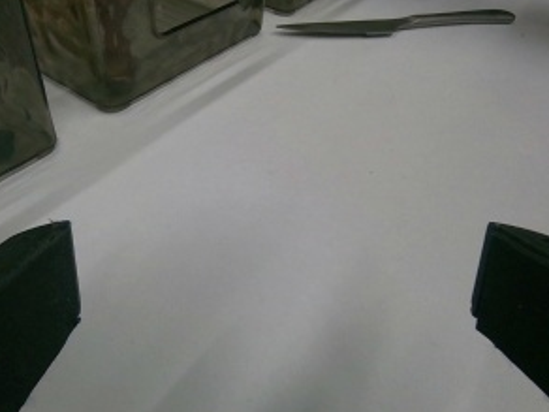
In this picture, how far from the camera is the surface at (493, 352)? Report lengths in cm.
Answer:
about 15.8 cm
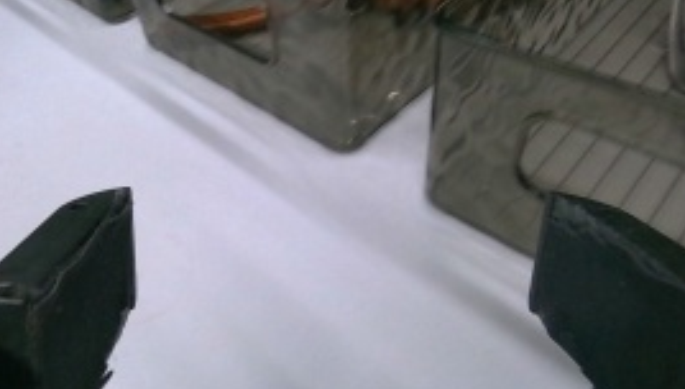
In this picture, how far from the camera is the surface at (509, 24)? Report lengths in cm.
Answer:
about 21.0 cm
